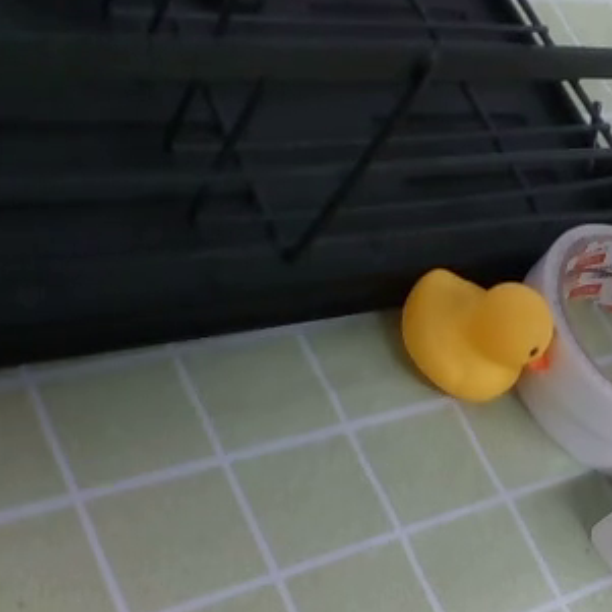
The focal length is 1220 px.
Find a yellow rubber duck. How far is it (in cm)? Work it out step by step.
Location: (474, 332)
Edges: (401, 325), (545, 352)
Apparent span = √((545 - 401)² + (352 - 325)²) = 147 px
Physical span ≈ 5.2 cm
Distance = focal length × physical span / apparent span = 1220 × 5.2 / 147 = 43.2 cm
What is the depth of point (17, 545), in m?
0.333
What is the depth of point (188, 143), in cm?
42.7
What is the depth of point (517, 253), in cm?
46.1
